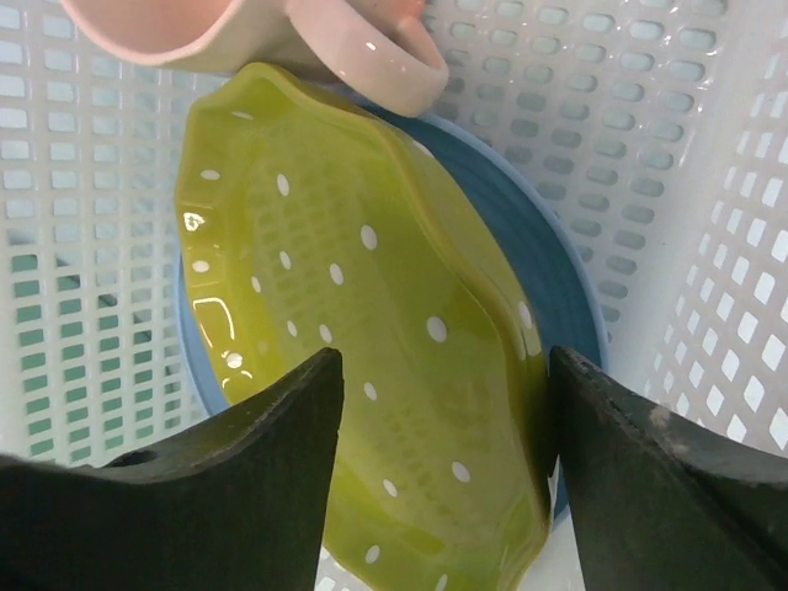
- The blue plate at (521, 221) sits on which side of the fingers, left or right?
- Right.
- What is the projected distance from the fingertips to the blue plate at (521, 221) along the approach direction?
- 45 millimeters.
